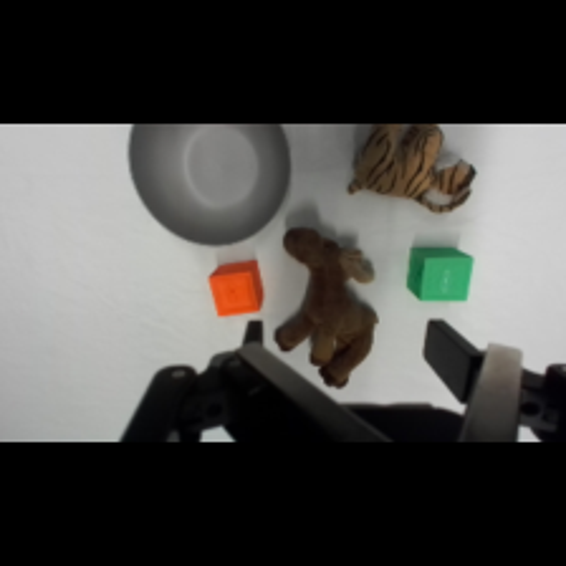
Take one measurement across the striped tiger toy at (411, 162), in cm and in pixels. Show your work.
Real span: about 12.3 cm
Endpoints: (362, 152), (474, 176)
Span in pixels = sqrt((474 - 362)^2 + (176 - 152)^2) = 115 px
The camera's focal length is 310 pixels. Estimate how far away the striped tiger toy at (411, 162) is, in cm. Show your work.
Depth = focal length * real span / span in pixels = 310 * 12.3 / 115 = 33.2 cm
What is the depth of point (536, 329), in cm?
43.1
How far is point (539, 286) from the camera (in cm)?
41.1
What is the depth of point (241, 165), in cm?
38.0
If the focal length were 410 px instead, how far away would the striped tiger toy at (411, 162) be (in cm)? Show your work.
Depth = focal length * real span / span in pixels = 410 * 12.3 / 115 = 43.9 cm
